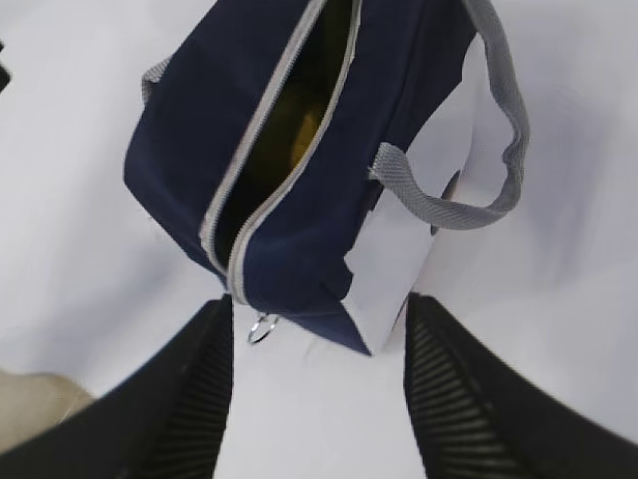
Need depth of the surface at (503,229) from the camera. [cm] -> About 41.2 cm.
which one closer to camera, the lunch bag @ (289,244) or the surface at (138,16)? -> Pretty sure it's the lunch bag @ (289,244).
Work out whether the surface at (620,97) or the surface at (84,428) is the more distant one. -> That's the surface at (620,97).
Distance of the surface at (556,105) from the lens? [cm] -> It's roughly 44.0 cm from the lens.
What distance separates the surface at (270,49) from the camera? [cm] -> It's 24.4 cm away.
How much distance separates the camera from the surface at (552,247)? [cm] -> 39.9 cm or so.
